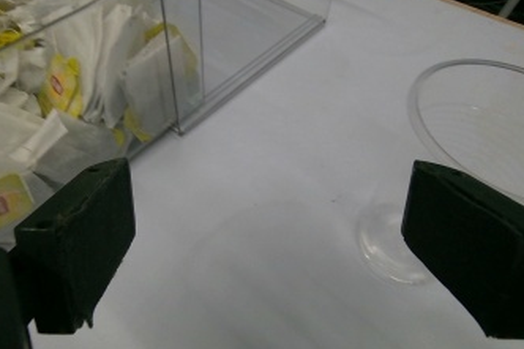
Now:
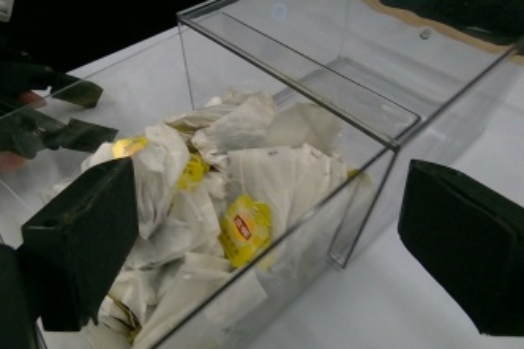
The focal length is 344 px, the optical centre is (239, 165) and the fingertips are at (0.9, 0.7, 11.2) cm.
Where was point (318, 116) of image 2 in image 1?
out of view
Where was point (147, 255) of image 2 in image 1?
out of view
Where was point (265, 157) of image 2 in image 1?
[70, 11]
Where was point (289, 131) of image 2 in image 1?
out of view
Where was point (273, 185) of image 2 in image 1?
[81, 38]
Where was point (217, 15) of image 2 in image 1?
out of view
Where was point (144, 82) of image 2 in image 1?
out of view
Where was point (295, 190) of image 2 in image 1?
[102, 39]
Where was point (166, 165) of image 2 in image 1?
out of view
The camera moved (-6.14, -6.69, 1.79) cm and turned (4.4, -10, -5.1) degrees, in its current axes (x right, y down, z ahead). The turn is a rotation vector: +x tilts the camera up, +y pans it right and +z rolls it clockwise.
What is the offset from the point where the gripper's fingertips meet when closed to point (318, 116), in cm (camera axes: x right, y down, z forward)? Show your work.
Same point in image 1: out of view, so can't triangulate
Depth ≈ 17.8 cm
Right of the camera = (x − centre x) × depth / focal length = (318 − 239) × 17.8 / 344 = 4.1 cm
Down from the camera = (y − centre y) × depth / focal length = (116 − 165) × 17.8 / 344 = -2.5 cm
Offset = (right, down, depth) − fingertips = (4.1, -2.5, 17.8) − (0.9, 0.7, 11.2) = (3.2, -3.2, 6.6) cm
Is that point where the fingertips would close? no
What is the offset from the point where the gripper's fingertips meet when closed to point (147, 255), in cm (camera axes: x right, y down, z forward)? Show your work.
Same point in image 1: out of view, so can't triangulate
Depth ≈ 16.3 cm
Right of the camera = (x − centre x) × depth / focal length = (147 − 239) × 16.3 / 344 = -4.4 cm
Down from the camera = (y − centre y) × depth / focal length = (255 − 165) × 16.3 / 344 = 4.3 cm
Offset = (right, down, depth) − fingertips = (-4.4, 4.3, 16.3) − (0.9, 0.7, 11.2) = (-5.3, 3.6, 5.1) cm
Is that point where the fingertips would close? no
